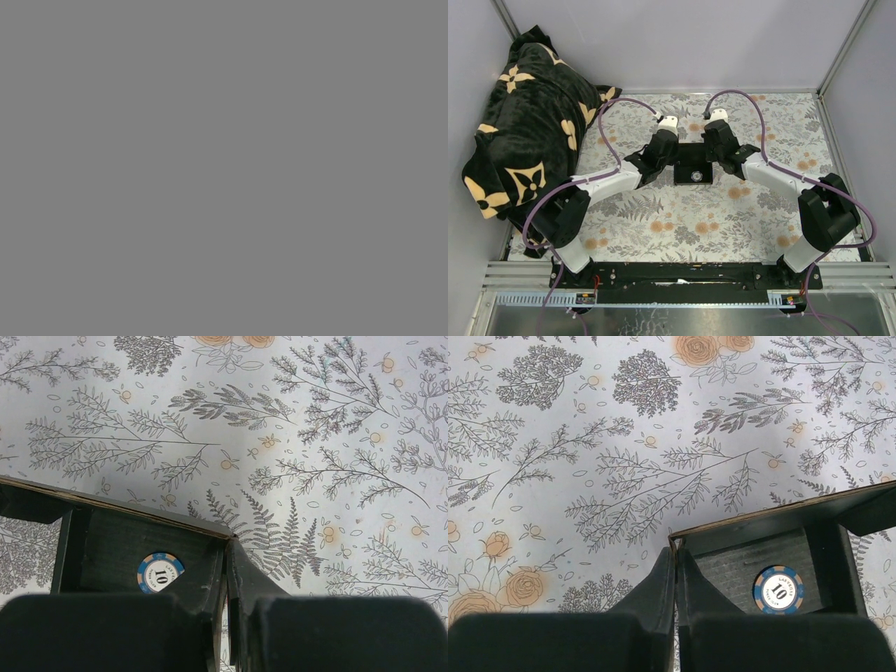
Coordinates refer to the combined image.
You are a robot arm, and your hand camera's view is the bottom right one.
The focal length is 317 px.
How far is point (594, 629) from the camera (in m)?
0.03
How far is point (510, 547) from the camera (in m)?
0.24
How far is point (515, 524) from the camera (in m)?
0.24
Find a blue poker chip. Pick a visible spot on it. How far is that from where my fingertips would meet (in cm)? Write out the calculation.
Where the fingertips would meet: at (679, 556), depth: about 14.9 cm
Blue poker chip: at (776, 589), depth: about 24.3 cm
Forward = object depth - fingertip depth = 24.3 - 14.9 = 9.4 cm
Right of the fingertips: about 7.4 cm
Down from the fingertips: about 3.8 cm
Straight-line distance = sqrt(forward^2 + right^2 + down^2) = sqrt(9.4^2 + 7.4^2 + 3.8^2) = 12.6 cm
